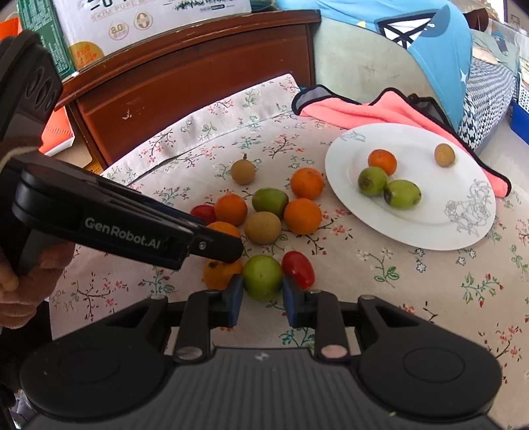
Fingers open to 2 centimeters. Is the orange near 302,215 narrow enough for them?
No.

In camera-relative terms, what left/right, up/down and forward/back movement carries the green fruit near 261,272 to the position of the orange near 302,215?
Right by 3.3 centimeters; up by 3.4 centimeters; forward by 5.6 centimeters.

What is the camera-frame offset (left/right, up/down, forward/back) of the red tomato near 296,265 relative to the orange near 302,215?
Left by 0.8 centimeters; down by 3.6 centimeters; back by 2.5 centimeters.

